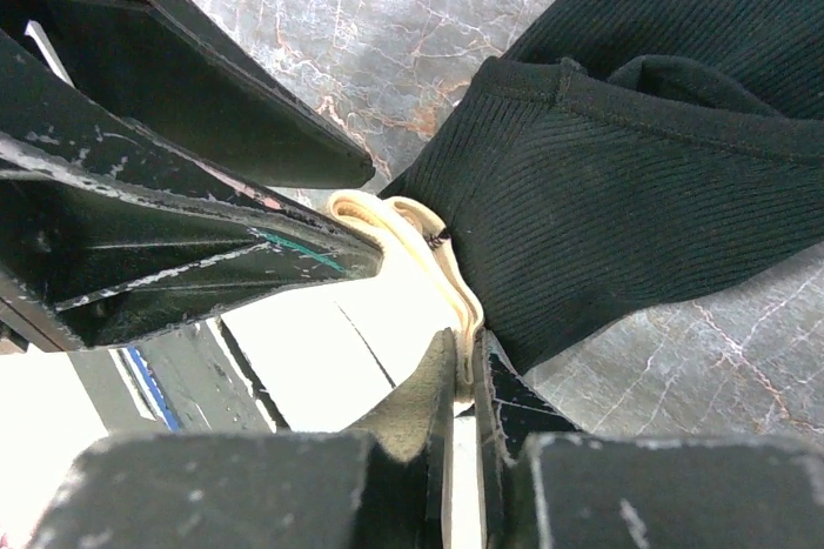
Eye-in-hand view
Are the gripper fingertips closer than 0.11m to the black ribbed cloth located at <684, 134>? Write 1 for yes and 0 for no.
1
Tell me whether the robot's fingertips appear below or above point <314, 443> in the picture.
above
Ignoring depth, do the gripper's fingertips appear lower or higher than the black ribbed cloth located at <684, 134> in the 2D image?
lower
